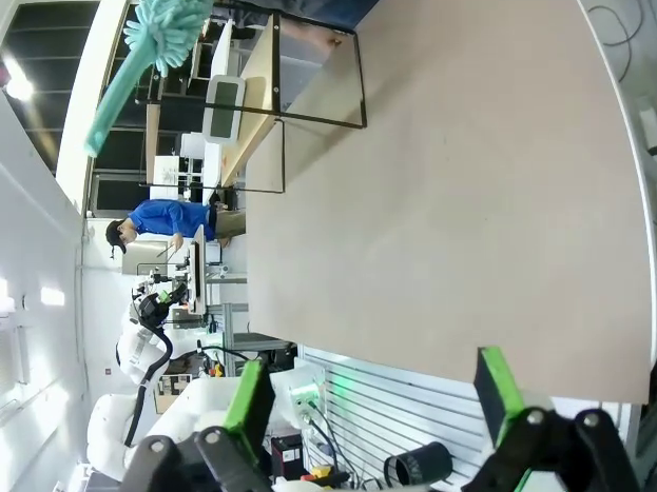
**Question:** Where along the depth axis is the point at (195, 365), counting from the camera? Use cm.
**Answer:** 293 centimeters

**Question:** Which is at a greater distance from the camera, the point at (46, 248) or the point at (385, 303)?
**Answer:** the point at (46, 248)

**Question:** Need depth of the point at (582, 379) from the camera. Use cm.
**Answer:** 27 centimeters

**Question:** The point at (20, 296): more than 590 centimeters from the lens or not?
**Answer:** no

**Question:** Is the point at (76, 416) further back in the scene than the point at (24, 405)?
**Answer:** yes

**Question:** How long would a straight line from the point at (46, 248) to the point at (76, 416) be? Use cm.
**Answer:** 229 centimeters

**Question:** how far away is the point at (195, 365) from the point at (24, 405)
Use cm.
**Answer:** 170 centimeters

